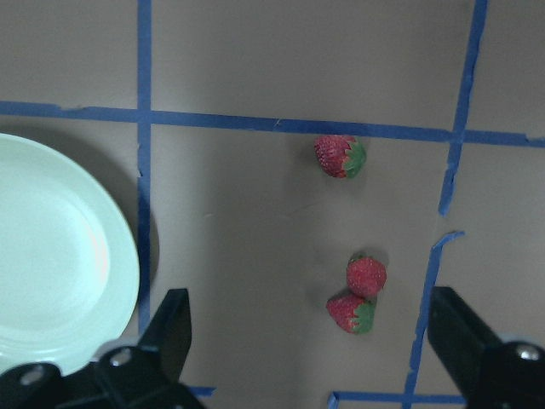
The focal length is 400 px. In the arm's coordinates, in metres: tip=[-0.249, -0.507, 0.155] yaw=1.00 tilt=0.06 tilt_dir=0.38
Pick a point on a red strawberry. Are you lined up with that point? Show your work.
Red strawberry: at (341, 155)
Spot straight below the gripper: (288, 204)
Offset right in the image ≈ 0.036 m
Offset up in the image ≈ 0.041 m
Image right, in the arm's axes = (cos(yaw), sin(yaw)) = (cos(1.00), sin(1.00)) = (0.540, 0.841)
Image up, in the arm's axes = (-sin(yaw), cos(yaw)) = (-0.841, 0.540)
Move = offset right * image right + offset up * image up = 0.036 * (0.540, 0.841) + 0.041 * (-0.841, 0.540) = (-0.015, 0.052) m
New position = tip + move = (-0.249, -0.507) + (-0.015, 0.052) = (-0.264, -0.455) m
Distance to move = sqrt((-0.015)^2 + 0.052^2) = 0.054 m
Lined up (within 0.02 m)? 0.054 >= 0.02, so no
